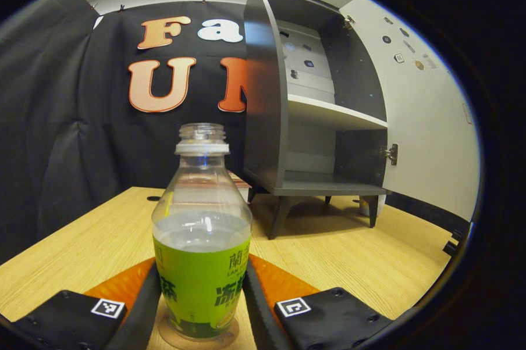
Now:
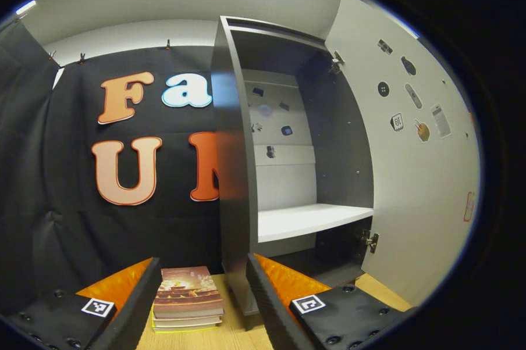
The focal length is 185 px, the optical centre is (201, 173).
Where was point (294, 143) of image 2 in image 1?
[316, 74]
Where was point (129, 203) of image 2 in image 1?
[158, 110]
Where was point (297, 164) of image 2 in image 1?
[318, 89]
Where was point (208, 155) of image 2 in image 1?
[237, 75]
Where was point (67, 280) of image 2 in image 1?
[76, 194]
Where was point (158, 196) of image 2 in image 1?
[187, 105]
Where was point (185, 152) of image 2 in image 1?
[217, 71]
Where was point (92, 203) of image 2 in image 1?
[120, 115]
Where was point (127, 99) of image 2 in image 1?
[166, 33]
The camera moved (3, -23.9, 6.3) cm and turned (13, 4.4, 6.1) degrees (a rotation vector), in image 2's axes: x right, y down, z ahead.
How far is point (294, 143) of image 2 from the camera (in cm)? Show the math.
Match in image 1: (316, 74)
Lens distortion: too large to triangulate
Estimated depth ≈ 60.2 cm
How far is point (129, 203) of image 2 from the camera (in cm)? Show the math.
Match in image 1: (158, 110)
Lens distortion: too large to triangulate
Estimated depth ≈ 70.6 cm
